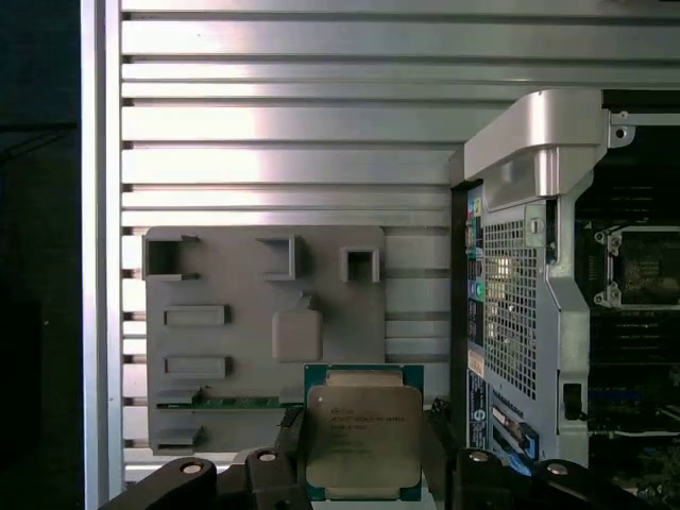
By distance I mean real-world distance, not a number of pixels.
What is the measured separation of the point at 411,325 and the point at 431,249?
7.3 centimetres

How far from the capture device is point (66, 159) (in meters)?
1.194

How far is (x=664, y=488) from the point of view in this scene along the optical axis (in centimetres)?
37.6

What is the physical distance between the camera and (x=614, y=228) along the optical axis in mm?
374

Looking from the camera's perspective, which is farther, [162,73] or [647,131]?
[162,73]

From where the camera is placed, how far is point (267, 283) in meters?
0.382

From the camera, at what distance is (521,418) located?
10.58 inches

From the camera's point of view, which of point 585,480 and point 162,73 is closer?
point 585,480

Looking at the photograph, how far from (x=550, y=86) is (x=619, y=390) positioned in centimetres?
28.6

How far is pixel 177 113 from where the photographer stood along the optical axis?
386 mm

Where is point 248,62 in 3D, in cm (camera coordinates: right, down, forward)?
(-8.3, -18.3, 38.5)

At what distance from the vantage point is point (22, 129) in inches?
39.29

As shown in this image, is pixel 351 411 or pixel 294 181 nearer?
pixel 351 411

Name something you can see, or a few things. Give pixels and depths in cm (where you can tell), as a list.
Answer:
- cpu (364,432): 15.5 cm
- socket (641,266): 37.4 cm
- grey parts holder (266,330)

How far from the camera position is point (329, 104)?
387mm

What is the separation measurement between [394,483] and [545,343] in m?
0.131

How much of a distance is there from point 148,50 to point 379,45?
0.700ft

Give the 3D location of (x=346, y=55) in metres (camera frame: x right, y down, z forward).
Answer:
(0.008, -0.189, 0.386)
